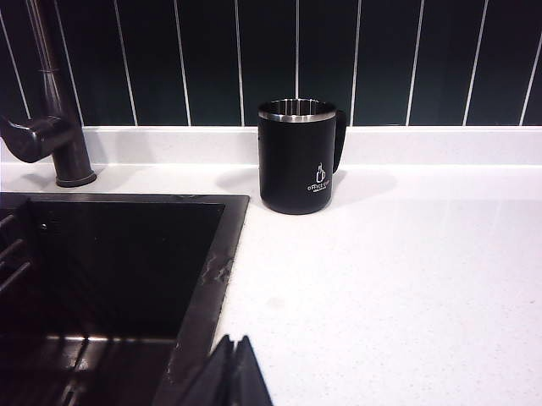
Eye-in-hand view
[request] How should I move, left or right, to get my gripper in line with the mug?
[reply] right
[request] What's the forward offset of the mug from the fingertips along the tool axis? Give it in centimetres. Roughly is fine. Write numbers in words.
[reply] twenty-nine centimetres
